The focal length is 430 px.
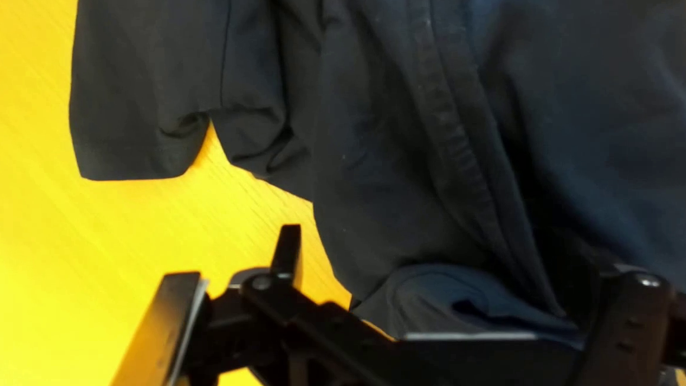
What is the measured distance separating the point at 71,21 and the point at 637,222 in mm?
312

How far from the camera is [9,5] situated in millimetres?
271

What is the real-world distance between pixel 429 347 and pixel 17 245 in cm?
37.1

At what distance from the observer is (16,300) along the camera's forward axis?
0.36 metres

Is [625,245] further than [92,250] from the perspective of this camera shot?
No

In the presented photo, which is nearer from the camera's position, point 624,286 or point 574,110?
point 624,286

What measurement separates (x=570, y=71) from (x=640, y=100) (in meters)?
0.03

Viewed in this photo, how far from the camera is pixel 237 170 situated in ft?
0.85

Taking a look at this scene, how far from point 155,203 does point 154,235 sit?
0.079ft

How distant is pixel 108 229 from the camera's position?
0.31 meters

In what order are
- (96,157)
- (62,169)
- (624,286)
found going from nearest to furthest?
1. (624,286)
2. (96,157)
3. (62,169)

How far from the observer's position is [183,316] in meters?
0.10

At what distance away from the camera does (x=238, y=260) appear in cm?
27.9

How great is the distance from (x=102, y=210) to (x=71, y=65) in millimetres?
102

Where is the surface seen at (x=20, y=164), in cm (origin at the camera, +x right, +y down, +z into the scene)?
(-23.1, -2.0, 31.2)

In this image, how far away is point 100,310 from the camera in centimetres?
33.5

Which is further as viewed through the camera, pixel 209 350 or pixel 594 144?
pixel 594 144

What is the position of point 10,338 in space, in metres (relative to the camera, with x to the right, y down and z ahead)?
(-0.294, 0.129, 0.385)

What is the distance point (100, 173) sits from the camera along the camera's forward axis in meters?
0.25

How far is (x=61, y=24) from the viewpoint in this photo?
0.26 meters

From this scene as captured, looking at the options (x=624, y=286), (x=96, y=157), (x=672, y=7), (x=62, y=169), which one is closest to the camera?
(x=624, y=286)

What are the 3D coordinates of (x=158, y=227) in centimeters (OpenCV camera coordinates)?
(-12.4, 2.3, 29.1)

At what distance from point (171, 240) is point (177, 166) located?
0.208ft
